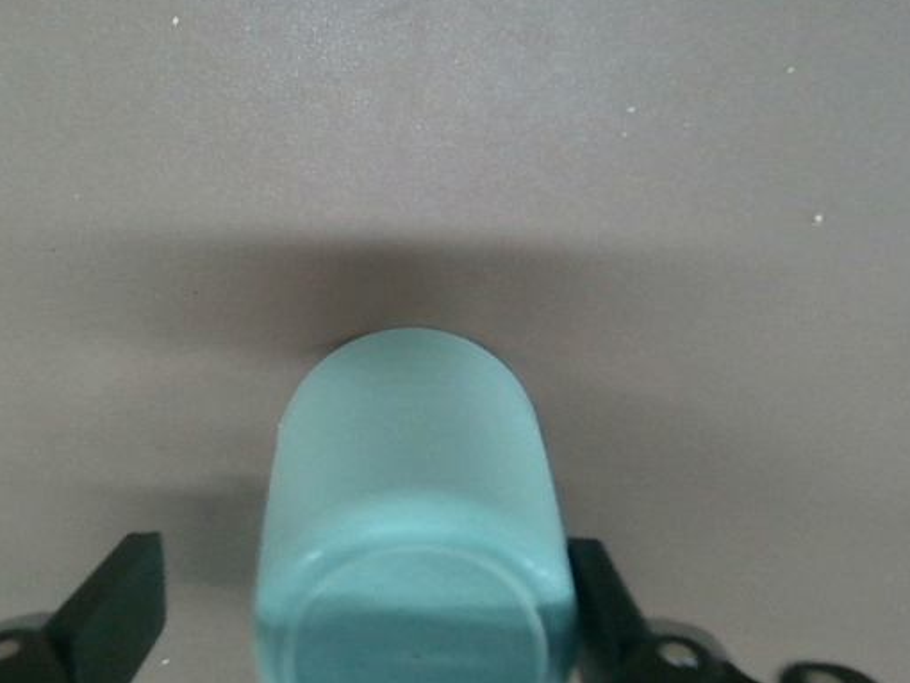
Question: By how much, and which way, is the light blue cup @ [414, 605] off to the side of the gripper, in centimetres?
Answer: 1.0 cm to the right

